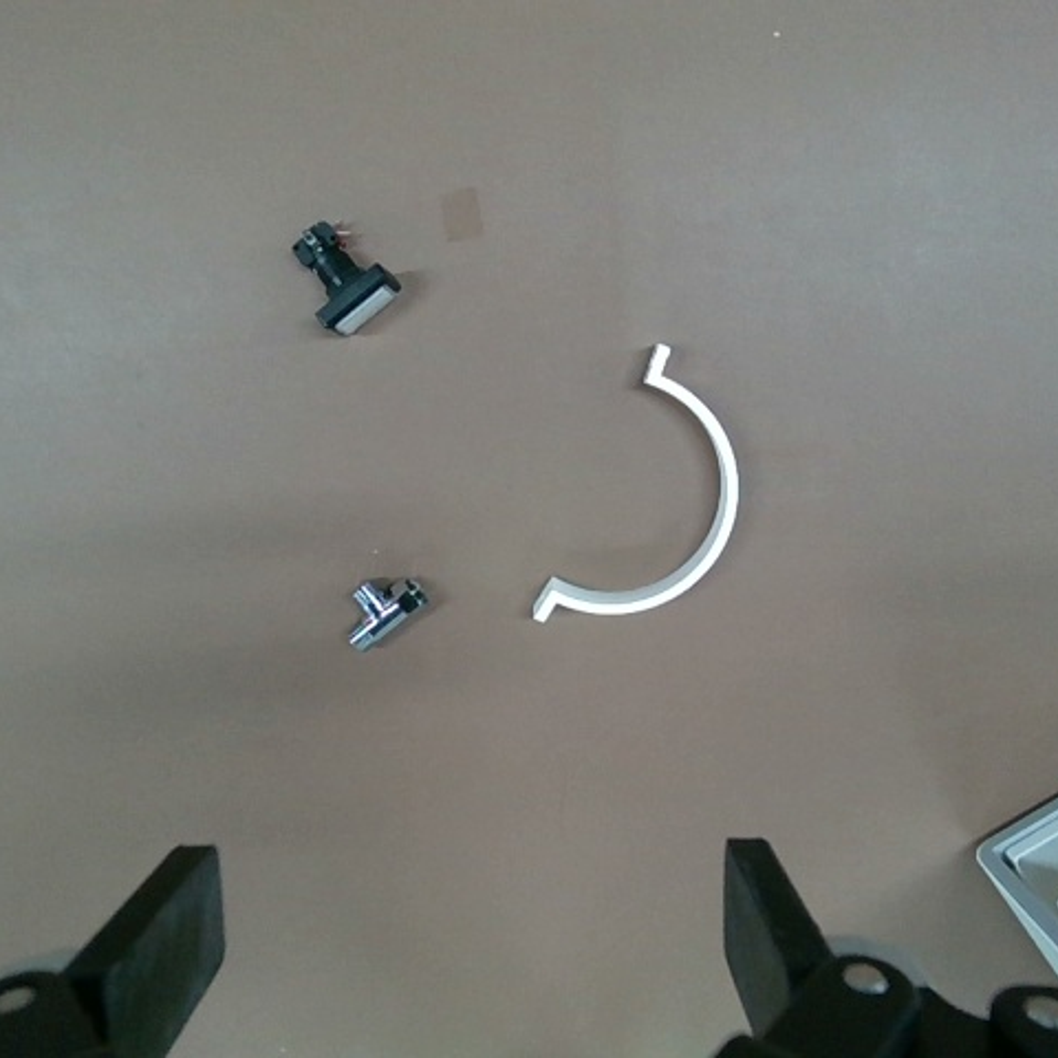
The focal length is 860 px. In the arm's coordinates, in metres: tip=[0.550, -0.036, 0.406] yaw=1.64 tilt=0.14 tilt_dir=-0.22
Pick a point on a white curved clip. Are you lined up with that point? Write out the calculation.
White curved clip: pixel (560, 594)
Going straight down, the gripper lands at: (539, 496)
Offset right in the image ~ 0.013 m
Offset up in the image ~ -0.063 m
Image right, in the arm's axes = (cos(yaw), sin(yaw)) = (cos(1.64), sin(1.64)) = (-0.069, 0.998)
Image up, in the arm's axes = (-sin(yaw), cos(yaw)) = (-0.998, -0.069)
Move = offset right * image right + offset up * image up = 0.013 * (-0.069, 0.998) + (-0.063) * (-0.998, -0.069) = (0.062, 0.017) m
New position = tip + move = (0.550, -0.036) + (0.062, 0.017) = (0.612, -0.019) m
Length of the move = sqrt(0.062**2 + 0.017**2) = 0.064 m
Lined up (within 0.02 m)? 0.064 >= 0.02, so no
